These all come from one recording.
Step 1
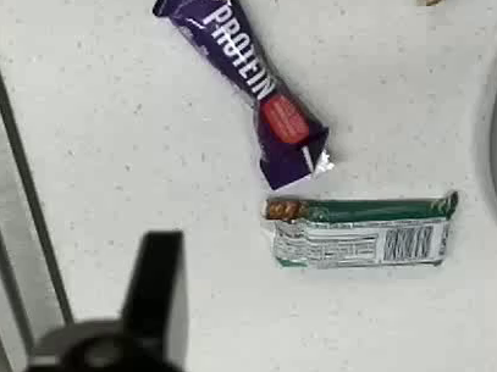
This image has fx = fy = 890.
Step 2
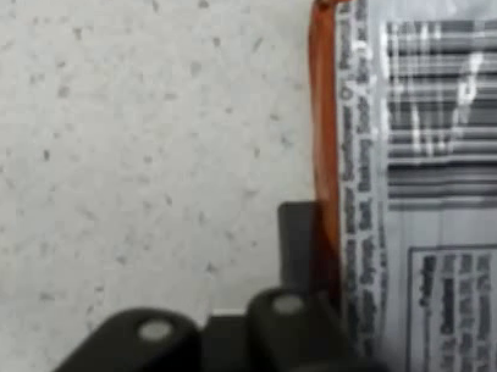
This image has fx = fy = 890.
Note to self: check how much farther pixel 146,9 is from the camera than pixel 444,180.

0.072 m.

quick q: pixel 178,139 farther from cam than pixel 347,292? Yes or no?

Yes.

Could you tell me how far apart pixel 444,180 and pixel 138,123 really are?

0.099 m.

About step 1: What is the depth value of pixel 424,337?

0.650 m.

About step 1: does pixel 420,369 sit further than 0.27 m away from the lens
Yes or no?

Yes.

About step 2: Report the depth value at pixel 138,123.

0.223 m.

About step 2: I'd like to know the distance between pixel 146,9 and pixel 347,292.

0.101 m.

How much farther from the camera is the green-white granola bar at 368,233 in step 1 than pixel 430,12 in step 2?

0.433 m.

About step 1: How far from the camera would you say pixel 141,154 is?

0.556 m.

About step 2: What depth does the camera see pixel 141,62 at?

0.221 m.

